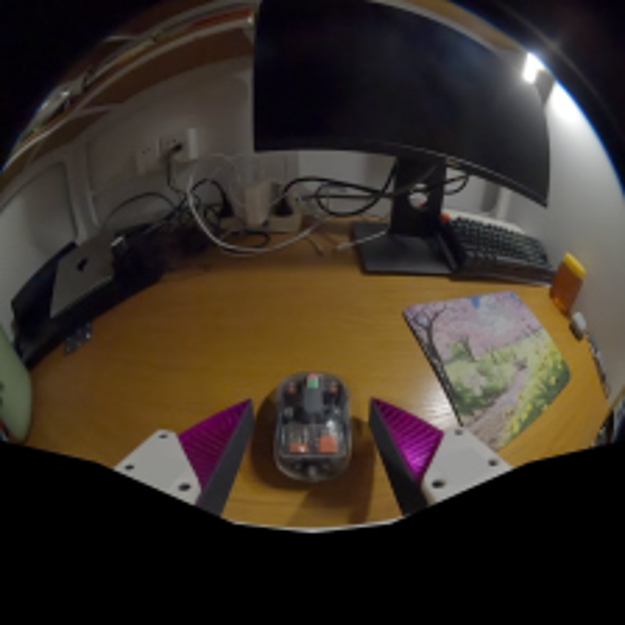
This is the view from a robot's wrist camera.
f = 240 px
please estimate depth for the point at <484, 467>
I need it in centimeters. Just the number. 5.9
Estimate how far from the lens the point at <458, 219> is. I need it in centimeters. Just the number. 38.9
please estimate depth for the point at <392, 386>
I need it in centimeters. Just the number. 22.2
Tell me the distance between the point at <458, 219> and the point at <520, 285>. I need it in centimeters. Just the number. 19.3
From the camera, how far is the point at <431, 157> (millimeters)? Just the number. 259
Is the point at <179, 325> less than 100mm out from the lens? No.
